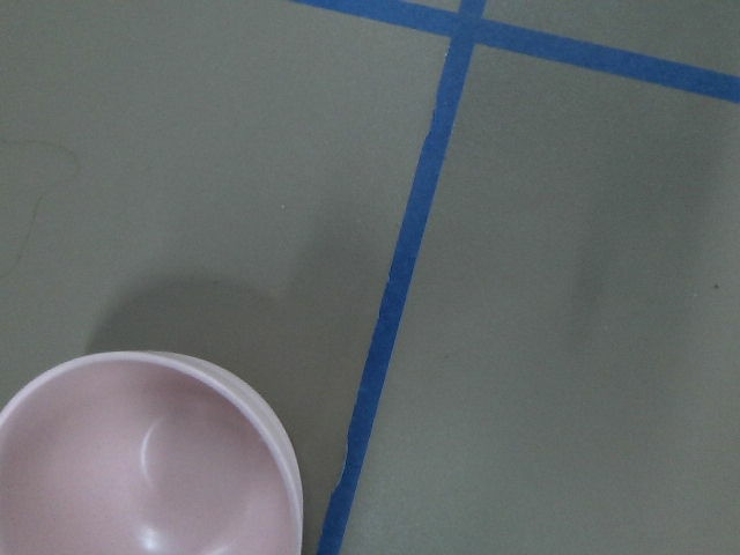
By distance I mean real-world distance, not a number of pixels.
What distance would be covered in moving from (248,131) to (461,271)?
11.1 centimetres

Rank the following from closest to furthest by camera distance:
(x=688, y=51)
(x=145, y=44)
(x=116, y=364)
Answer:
(x=116, y=364) < (x=688, y=51) < (x=145, y=44)

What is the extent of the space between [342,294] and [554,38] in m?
0.14

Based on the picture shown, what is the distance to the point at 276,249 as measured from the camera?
23.5 centimetres

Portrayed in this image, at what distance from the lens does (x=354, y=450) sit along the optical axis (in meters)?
0.24

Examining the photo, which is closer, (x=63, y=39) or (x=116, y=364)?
(x=116, y=364)

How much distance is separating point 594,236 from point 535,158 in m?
0.04

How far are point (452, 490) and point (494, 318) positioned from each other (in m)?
0.08

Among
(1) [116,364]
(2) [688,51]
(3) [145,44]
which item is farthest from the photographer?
(3) [145,44]

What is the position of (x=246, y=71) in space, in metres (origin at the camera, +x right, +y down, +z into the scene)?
(-0.054, -0.089, 0.232)

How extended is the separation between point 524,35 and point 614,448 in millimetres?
178

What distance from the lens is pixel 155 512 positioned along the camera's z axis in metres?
0.24

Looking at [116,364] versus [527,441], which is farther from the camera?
[527,441]

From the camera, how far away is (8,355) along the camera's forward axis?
250 mm

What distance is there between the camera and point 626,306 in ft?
0.73

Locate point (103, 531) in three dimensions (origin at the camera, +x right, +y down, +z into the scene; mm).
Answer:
(-116, 111, 231)

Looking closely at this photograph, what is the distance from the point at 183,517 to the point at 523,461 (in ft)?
0.51

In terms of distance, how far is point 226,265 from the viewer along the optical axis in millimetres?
238

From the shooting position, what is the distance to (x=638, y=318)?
0.732 ft

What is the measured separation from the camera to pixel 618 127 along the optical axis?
21.9 cm

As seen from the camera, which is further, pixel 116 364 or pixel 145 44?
pixel 145 44

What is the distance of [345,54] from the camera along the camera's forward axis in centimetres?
22.8

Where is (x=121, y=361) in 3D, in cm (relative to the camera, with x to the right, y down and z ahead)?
(-8.8, 3.0, 18.9)
